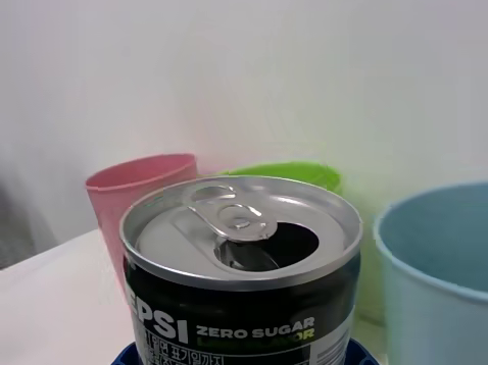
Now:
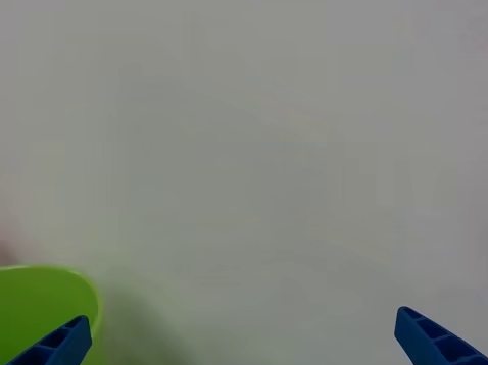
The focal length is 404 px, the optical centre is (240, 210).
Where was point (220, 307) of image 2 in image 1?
[427, 178]
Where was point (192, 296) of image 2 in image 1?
[401, 175]
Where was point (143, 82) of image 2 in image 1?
[368, 6]
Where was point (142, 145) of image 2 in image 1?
[363, 57]
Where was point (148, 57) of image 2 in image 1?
out of view
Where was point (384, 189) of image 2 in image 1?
out of view
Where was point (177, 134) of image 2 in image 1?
[395, 39]
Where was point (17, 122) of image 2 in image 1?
[253, 69]
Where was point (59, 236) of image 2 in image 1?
[279, 156]
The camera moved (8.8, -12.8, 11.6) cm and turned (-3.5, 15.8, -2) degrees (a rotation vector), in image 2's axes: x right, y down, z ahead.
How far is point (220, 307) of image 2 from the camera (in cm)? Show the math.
Match in image 1: (427, 178)
Lens distortion: small
Without the rotation = (427, 178) rotated by (3.5, -15.8, 2) degrees = (306, 161)
Disparity in y = 161 - 307 = -146 px
Pixels from centre = 161 - 210 = -49 px
Depth = (focal length × move down - pixels from centre × move ahead) / disparity = (404 × (-12.8) - (-49) × 11.6) / (-146) = (-5171.2 - (-568.4)) / (-146) = -4602.8 / (-146) = 31.5 cm
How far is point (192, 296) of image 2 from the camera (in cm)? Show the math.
Match in image 1: (401, 175)
Lens distortion: small
Without the rotation = (401, 175) rotated by (3.5, -15.8, 2) degrees = (284, 156)
Disparity in y = 156 - 296 = -140 px
Pixels from centre = 156 - 210 = -54 px
Depth = (focal length × move down - pixels from centre × move ahead) / disparity = (404 × (-12.8) - (-54) × 11.6) / (-140) = (-5171.2 - (-626.4)) / (-140) = -4544.8 / (-140) = 32.5 cm
